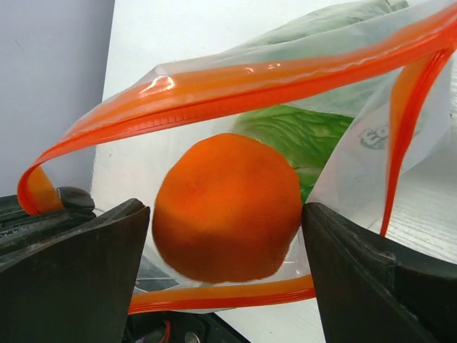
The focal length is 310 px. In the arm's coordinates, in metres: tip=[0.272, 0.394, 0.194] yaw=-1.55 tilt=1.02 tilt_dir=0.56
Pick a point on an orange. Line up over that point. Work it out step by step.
Orange: pixel (228, 209)
Going straight down, the gripper lands at: (223, 206)
Offset right in the picture ~ 0.024 m
Offset up in the picture ~ 0.005 m
Picture right, in the arm's axes = (cos(yaw), sin(yaw)) = (cos(-1.55), sin(-1.55)) = (0.021, -1.000)
Picture up, in the arm's axes = (-sin(yaw), cos(yaw)) = (1.000, 0.021)
Move = offset right * picture right + offset up * picture up = 0.024 * (0.021, -1.000) + 0.005 * (1.000, 0.021) = (0.006, -0.024) m
Target = tip + move = (0.272, 0.394) + (0.006, -0.024) = (0.278, 0.370) m
Length of the move = sqrt(0.006**2 + (-0.024)**2) = 0.025 m
Lined up before the move (within 0.02 m)? 0.025 >= 0.02, so no
